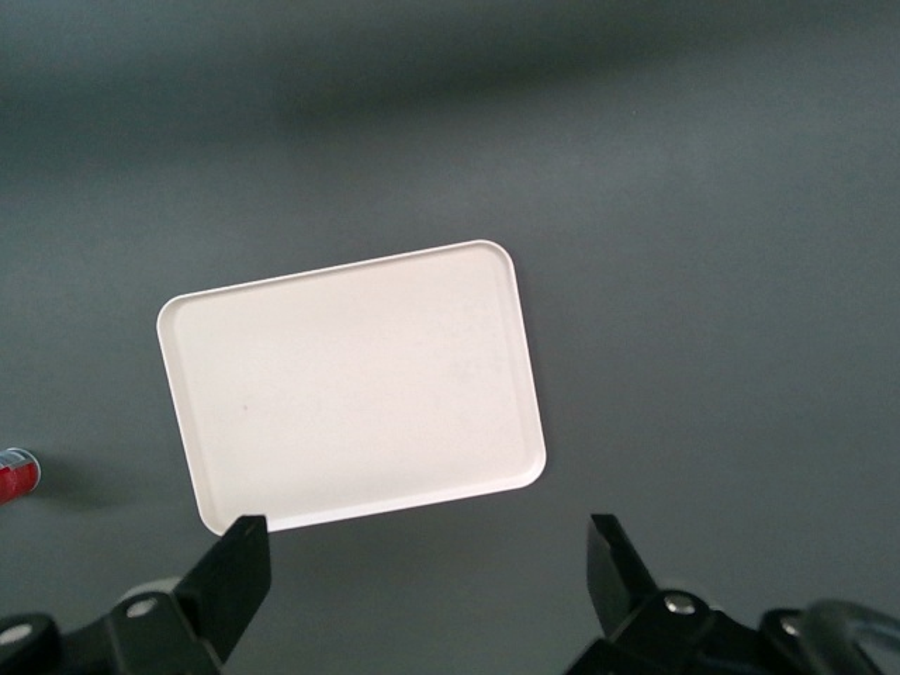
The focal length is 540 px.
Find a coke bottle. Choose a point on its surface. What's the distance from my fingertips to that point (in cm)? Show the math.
Where the fingertips would meet: pixel (422, 524), depth ≈ 15.5 cm
Coke bottle: pixel (17, 473), depth ≈ 56.0 cm
Forward = object depth - fingertip depth = 56.0 - 15.5 = 40.5 cm
Right of the fingertips ≈ -44.8 cm
Down from the fingertips ≈ 8.8 cm
Total distance = sqrt(forward^2 + right^2 + down^2) = sqrt(40.5^2 + (-44.8)^2 + 8.8^2) = 61.0 cm
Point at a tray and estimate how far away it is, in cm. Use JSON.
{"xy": [198, 317], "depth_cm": 57.3}
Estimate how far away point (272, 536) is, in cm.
59.6
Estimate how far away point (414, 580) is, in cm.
60.2
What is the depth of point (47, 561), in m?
0.594
